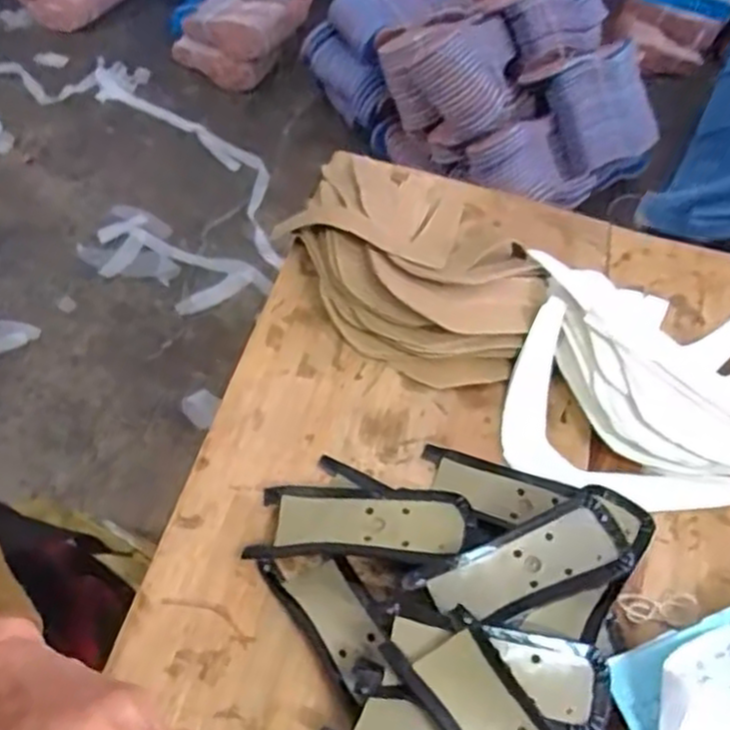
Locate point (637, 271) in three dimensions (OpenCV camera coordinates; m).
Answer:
(0.210, -0.070, 0.592)

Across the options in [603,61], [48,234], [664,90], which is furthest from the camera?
[664,90]

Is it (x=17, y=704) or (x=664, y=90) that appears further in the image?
(x=664, y=90)

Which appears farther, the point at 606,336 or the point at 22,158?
the point at 22,158

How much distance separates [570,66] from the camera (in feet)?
5.48

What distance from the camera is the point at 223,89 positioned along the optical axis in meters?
1.83

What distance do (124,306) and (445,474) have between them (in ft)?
3.62

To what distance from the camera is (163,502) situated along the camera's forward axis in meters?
1.16

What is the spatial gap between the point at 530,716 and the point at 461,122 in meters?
1.44

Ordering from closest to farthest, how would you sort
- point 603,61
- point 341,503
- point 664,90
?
point 341,503
point 603,61
point 664,90

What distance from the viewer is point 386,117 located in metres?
1.73

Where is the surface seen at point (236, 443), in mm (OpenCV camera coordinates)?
(-80, 50, 435)

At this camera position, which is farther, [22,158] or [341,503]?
[22,158]

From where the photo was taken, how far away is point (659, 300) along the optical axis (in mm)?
575

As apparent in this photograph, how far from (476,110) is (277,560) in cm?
135.7

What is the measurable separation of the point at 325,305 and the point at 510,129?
1230mm

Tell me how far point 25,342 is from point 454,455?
1097 millimetres

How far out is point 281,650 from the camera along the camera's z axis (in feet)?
1.19

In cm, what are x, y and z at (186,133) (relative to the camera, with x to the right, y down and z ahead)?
(-41.9, -52.5, 170.9)

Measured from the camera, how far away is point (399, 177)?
1.950 feet

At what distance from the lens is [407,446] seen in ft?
1.49

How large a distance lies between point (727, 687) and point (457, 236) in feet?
1.16

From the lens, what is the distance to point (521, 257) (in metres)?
0.55
